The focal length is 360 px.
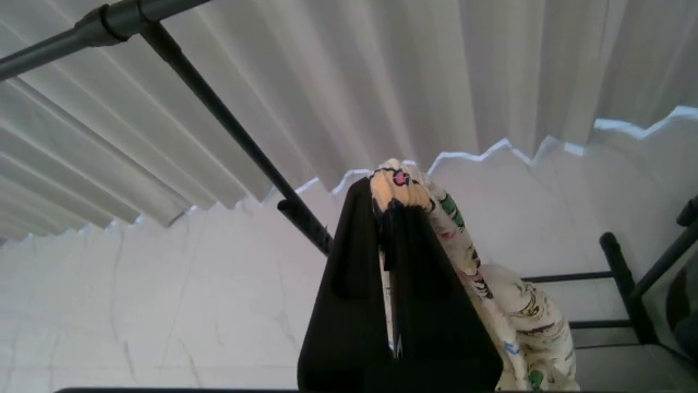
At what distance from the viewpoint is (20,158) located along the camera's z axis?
150.3 cm

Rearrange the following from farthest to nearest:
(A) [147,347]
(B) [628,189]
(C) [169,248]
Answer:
(C) [169,248] > (A) [147,347] > (B) [628,189]

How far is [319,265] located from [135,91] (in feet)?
2.994

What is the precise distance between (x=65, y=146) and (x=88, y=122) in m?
0.236

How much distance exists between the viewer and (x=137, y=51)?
107.4 cm

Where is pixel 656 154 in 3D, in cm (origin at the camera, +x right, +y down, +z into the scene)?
(105.3, -15.5, 119.3)

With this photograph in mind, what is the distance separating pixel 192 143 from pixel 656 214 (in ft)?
5.441

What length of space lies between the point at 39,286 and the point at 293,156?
1.679m

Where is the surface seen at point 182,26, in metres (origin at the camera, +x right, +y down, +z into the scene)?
(-0.469, -0.493, 0.994)

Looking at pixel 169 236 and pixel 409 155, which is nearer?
pixel 409 155

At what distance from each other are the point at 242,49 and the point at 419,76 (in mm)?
564

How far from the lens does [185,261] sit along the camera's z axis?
166.7cm

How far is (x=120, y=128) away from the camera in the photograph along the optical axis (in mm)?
1342

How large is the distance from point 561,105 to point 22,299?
2.765 metres

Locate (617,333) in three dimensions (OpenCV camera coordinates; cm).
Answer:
(75.2, 37.2, 97.4)

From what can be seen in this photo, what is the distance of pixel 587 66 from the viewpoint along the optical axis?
1039 millimetres

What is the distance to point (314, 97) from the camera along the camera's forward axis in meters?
1.249

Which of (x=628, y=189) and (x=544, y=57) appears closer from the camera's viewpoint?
(x=544, y=57)

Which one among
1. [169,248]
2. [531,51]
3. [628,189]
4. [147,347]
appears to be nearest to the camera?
[531,51]

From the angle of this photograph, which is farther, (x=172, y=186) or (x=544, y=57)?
(x=172, y=186)

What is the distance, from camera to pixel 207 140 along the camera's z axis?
4.557 ft

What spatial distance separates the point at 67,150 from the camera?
56.84 inches

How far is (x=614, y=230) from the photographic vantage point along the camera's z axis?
112.0cm
